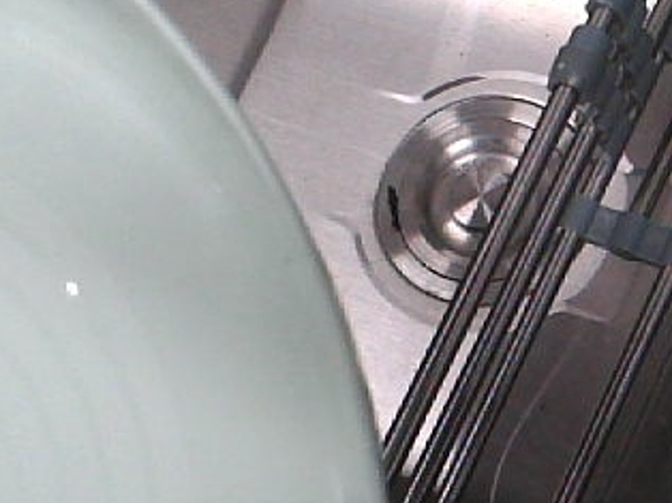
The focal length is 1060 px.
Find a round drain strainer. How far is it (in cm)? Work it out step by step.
Pixel: (446, 176)
Endpoints: (400, 270), (488, 94)
Size in the image = sqrt((488 - 400)^2 + (270 - 94)^2) = 197 px
Physical size: about 9.5 cm
Depth = focal length * physical size / size in the image = 1060 * 9.5 / 197 = 51.1 cm
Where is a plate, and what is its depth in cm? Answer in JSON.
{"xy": [37, 407], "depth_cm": 14.4}
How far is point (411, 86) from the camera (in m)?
0.522
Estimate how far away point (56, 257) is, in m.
0.144
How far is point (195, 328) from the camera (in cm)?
13.7
